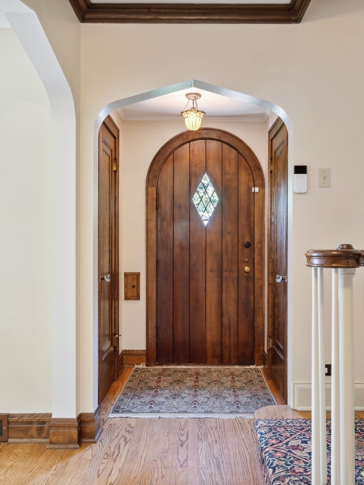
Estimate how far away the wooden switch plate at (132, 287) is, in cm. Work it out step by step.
Endpoints: (132, 272), (132, 300)
True size ~ 26.3 cm
Apparent size = 300 - 272 = 28 px
Focal length ~ 420 px
Distance = focal length * true size / apparent size = 420 * 26.3 / 28 = 394.5 cm
